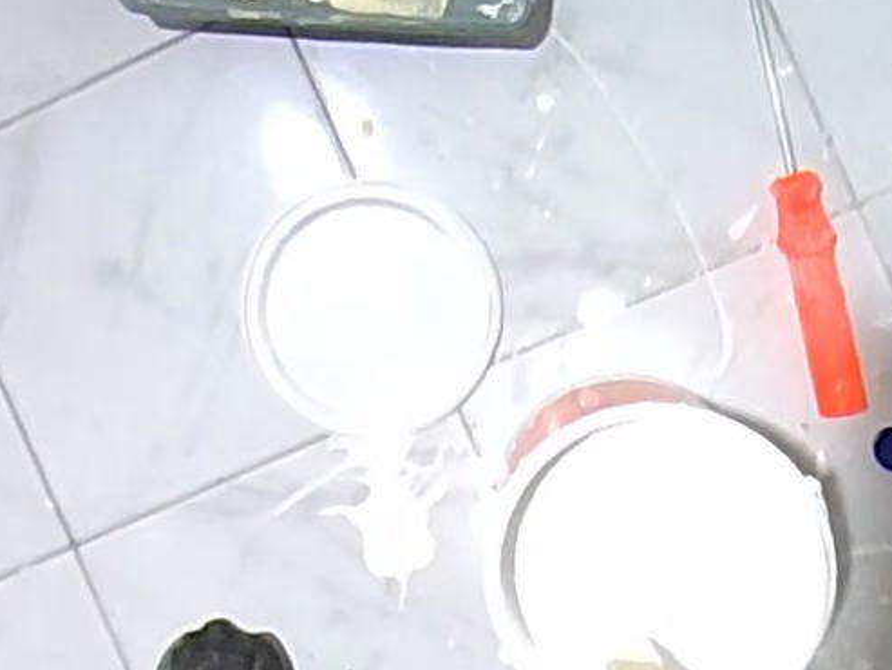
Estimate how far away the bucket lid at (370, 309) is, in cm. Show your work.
Edges: (242, 309), (502, 309)
Actual size ≈ 18.3 cm
Size in pixels = 502 − 242 = 260 px
Focal length ≈ 1150 px
Distance from the camera = focal length × actual size / size in pixels = 1150 × 18.3 / 260 = 80.9 cm
